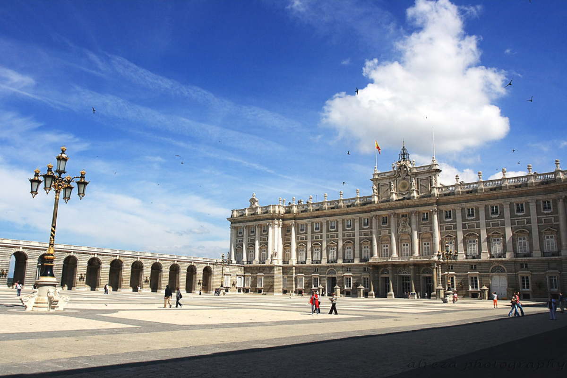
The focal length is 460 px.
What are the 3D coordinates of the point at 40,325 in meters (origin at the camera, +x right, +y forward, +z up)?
(-8.27, 15.80, -4.64)

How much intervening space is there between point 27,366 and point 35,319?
1050 centimetres

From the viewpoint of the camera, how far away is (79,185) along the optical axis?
23969mm

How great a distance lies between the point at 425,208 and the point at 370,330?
48021mm

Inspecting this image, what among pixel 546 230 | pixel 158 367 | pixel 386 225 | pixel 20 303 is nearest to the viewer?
pixel 158 367

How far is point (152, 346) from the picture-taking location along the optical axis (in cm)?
1156

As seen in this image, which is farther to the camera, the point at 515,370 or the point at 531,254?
the point at 531,254

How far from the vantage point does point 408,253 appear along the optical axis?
63094mm

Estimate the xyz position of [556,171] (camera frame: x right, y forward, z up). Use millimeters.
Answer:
(31507, 53531, 2042)

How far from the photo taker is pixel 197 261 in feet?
242

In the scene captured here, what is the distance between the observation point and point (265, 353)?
10.9 m

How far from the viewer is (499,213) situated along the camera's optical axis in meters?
56.9

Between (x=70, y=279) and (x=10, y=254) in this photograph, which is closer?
(x=10, y=254)

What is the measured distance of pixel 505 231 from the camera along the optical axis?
5619 centimetres

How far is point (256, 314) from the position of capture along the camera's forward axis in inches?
952

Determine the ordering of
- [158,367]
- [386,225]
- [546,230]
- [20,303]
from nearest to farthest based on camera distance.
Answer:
[158,367]
[20,303]
[546,230]
[386,225]

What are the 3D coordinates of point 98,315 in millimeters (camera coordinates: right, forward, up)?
(-8228, 20656, -5643)

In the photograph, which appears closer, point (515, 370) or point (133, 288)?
point (515, 370)

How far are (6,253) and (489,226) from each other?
192 ft

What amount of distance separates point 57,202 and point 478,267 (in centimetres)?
5004

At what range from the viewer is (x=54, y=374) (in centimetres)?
803

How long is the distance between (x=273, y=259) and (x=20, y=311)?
2124 inches

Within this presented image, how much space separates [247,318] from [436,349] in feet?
36.6
